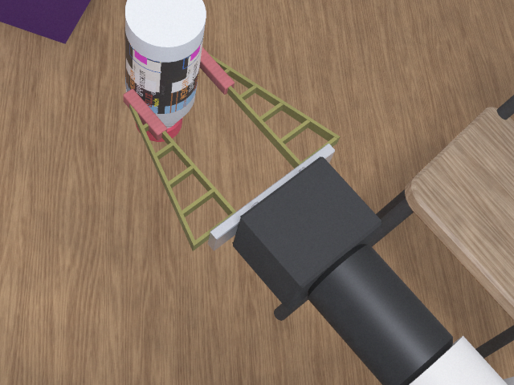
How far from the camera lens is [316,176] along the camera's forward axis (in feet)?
1.67

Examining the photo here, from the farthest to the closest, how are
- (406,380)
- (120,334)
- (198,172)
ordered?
(120,334)
(198,172)
(406,380)

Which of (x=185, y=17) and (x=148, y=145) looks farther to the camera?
(x=148, y=145)

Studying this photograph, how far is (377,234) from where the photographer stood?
5.445 ft

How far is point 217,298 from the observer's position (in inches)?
72.36

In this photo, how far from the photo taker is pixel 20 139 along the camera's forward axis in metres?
1.80

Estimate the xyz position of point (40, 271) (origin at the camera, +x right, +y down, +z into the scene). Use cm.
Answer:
(-38.2, 14.0, 166.3)

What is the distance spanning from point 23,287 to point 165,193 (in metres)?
0.40

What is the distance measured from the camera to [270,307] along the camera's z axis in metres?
1.90

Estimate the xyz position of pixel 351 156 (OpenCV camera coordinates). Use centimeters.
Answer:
(23.0, -8.9, 230.0)

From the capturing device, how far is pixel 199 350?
68.84 inches

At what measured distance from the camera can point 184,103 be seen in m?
0.55

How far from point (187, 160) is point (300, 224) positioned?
0.248ft

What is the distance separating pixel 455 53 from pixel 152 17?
245.3cm

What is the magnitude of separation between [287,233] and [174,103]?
0.11 metres

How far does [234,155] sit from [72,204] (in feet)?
1.44

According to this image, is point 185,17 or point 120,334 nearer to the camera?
point 185,17

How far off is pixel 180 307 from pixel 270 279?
1283 millimetres

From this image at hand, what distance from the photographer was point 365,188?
2.26 m

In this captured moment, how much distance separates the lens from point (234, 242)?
528mm

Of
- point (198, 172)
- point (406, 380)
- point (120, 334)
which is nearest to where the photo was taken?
point (406, 380)

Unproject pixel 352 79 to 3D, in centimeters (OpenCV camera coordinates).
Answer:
(25.3, -29.9, 248.1)
